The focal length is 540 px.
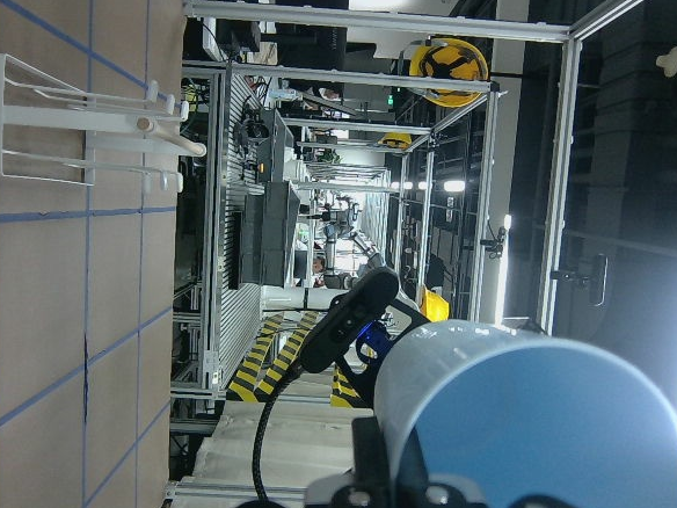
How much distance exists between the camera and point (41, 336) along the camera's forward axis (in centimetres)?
70.9

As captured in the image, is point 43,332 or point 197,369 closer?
point 43,332

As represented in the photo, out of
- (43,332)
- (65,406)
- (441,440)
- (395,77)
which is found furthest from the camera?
(395,77)

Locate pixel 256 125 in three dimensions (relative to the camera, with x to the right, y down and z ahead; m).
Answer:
(-0.315, -0.494, 2.079)

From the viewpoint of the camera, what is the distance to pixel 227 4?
121.7cm

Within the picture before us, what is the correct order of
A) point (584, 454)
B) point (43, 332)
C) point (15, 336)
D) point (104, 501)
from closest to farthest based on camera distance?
point (584, 454) → point (15, 336) → point (43, 332) → point (104, 501)

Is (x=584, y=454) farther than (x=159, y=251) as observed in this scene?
No

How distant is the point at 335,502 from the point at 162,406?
1.291 m

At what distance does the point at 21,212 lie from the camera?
648mm

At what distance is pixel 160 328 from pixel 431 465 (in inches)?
44.46

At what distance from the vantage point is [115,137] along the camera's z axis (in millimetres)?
803

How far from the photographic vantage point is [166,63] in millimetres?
1143

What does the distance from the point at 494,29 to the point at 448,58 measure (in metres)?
0.685

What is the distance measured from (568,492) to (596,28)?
119.7 cm

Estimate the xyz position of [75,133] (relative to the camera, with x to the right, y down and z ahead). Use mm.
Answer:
(-376, -172, 771)

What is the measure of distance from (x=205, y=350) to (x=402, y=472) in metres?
1.873

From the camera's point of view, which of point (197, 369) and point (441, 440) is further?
point (197, 369)

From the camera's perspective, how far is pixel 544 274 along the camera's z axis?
130.7cm

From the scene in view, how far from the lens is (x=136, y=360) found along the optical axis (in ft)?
3.553

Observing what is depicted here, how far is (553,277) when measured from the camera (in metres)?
1.298

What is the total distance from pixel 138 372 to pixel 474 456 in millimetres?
1035

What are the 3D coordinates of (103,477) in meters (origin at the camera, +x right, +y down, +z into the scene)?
(-0.416, 0.396, 0.951)

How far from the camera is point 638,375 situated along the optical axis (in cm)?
14.8
